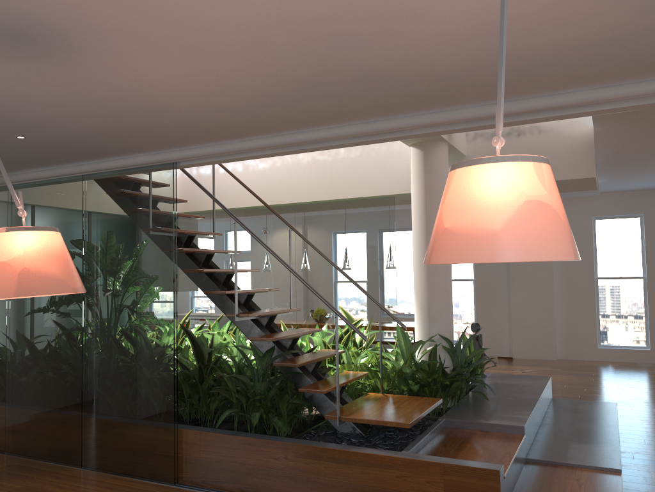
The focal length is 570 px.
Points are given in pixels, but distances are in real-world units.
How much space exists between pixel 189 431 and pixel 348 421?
3.85 feet

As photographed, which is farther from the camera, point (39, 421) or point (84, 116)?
point (39, 421)

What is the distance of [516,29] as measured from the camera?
211cm

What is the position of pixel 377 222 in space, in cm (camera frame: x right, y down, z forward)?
(53, -25, 602)

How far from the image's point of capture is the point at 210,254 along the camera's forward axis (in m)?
4.69

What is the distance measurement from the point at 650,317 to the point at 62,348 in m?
8.38

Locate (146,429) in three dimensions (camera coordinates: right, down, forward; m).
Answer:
(-1.31, 1.32, 4.10)

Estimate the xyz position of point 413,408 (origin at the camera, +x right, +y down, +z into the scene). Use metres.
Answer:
(0.59, 1.11, 3.88)

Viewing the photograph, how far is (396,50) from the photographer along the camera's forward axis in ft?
7.52

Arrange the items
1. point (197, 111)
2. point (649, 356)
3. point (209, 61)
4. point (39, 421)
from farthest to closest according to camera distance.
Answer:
point (649, 356)
point (39, 421)
point (197, 111)
point (209, 61)

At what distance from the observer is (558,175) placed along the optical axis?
5.11 m

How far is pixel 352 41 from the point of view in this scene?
2197mm

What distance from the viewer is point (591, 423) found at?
4.84 meters

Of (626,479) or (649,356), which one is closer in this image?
(626,479)

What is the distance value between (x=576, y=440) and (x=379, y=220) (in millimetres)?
2776

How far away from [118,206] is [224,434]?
1.86 metres

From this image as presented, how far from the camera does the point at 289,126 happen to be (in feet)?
11.2

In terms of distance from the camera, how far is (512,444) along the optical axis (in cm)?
375

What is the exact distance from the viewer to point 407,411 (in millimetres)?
3794

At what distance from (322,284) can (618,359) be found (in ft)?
18.4

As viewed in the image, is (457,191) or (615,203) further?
(615,203)

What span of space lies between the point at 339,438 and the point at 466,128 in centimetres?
222

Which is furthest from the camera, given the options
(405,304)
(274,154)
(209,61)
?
(405,304)
